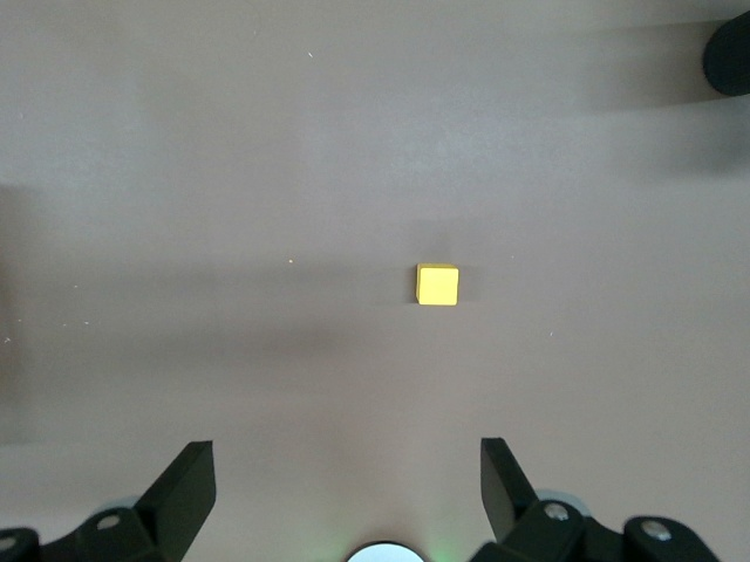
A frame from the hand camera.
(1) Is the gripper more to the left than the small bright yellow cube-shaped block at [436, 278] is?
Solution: Yes.
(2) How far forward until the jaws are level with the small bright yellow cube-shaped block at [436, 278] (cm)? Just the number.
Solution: 43.7
